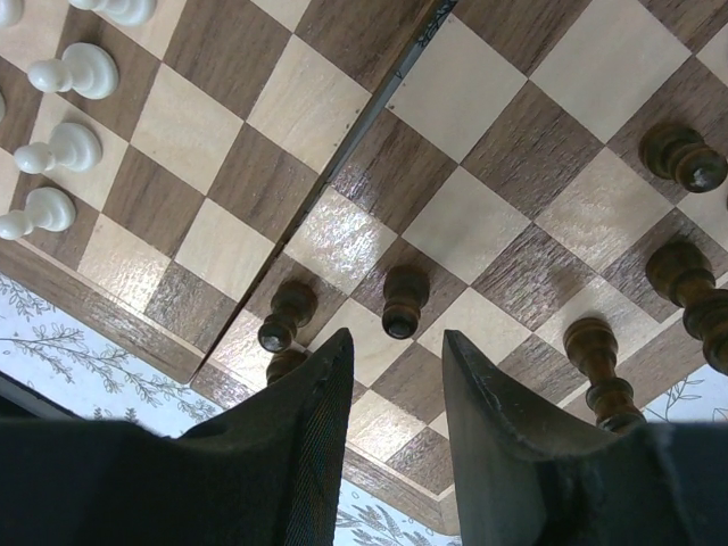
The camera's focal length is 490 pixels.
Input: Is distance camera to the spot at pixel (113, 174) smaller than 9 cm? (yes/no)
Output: no
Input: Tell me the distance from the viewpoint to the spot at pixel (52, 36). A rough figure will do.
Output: 16 cm
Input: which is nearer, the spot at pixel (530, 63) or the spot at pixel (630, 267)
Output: the spot at pixel (530, 63)
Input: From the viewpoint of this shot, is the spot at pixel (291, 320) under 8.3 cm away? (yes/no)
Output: no
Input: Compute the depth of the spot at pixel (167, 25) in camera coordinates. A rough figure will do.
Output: 15 cm
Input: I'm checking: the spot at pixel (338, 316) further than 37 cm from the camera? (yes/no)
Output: no
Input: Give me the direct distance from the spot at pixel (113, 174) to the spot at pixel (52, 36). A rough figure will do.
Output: 4 cm
